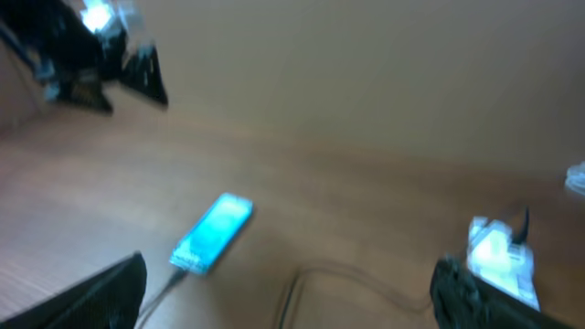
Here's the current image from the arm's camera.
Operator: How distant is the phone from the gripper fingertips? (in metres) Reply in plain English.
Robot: About 0.399 m straight-line.
